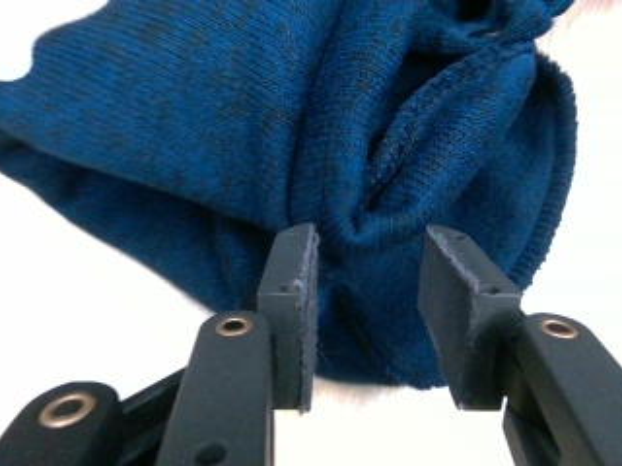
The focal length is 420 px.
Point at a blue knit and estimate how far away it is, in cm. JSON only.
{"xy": [207, 123], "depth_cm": 13.3}
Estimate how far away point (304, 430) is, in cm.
14.3
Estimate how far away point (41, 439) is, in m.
0.05
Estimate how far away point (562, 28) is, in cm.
22.6
